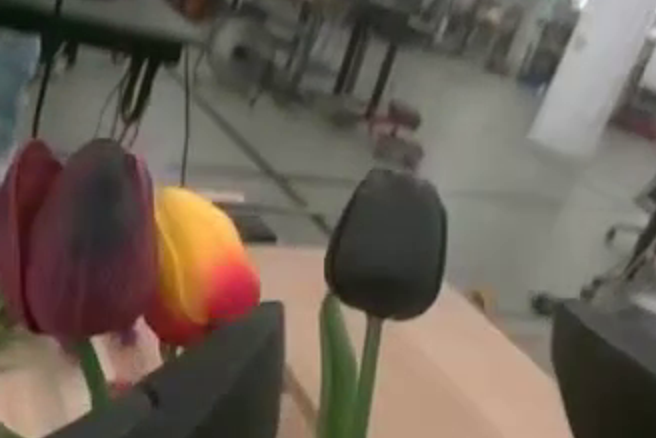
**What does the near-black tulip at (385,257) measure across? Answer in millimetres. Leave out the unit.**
36

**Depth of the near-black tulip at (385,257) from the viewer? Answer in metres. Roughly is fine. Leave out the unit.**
0.20

